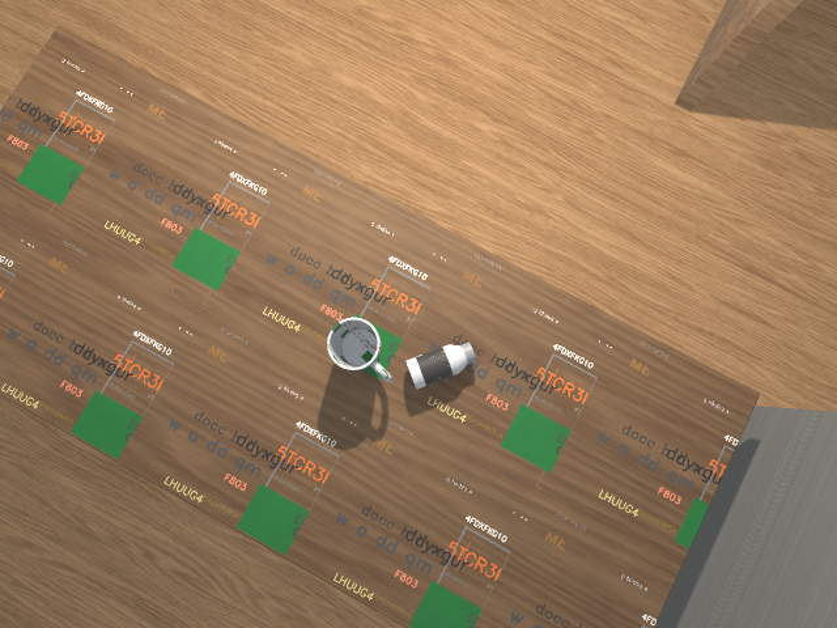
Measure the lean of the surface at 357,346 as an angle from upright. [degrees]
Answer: 90
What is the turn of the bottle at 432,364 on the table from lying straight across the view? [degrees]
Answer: 21
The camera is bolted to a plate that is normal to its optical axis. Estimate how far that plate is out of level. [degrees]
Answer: 7
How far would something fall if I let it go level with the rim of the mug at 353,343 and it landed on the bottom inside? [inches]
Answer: 3
